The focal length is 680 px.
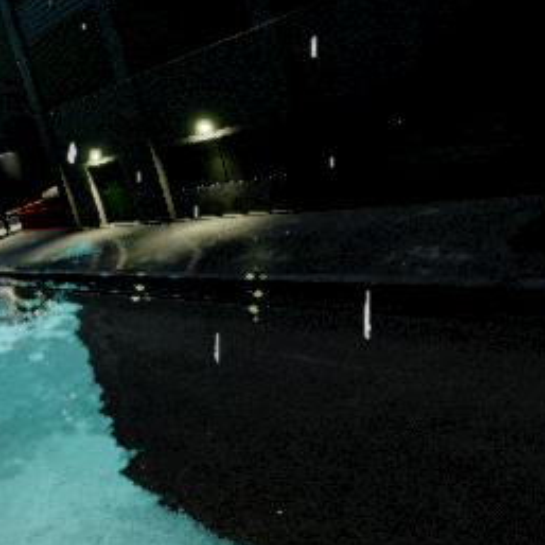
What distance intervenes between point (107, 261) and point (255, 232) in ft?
18.7

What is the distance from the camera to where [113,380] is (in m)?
9.80

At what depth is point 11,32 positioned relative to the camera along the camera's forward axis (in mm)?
29326

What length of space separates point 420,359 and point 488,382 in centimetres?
108

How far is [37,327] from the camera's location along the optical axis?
1445cm

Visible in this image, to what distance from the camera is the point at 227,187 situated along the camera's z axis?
21.5m

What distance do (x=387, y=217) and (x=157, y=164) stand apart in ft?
37.9

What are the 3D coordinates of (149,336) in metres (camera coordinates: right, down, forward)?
(-1.87, 0.92, 11.43)

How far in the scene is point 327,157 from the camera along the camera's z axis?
17500mm

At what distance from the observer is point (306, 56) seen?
54.9 ft

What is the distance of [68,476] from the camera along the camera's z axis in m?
7.34

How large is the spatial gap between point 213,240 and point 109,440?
37.3 ft

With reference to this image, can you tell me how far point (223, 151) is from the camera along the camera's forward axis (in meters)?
21.2

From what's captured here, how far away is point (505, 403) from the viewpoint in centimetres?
590

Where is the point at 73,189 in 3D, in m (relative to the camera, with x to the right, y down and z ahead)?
(-8.33, -3.76, 30.42)

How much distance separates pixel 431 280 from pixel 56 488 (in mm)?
4834

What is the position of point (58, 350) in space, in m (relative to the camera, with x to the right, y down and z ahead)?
(-3.45, 1.19, 12.19)
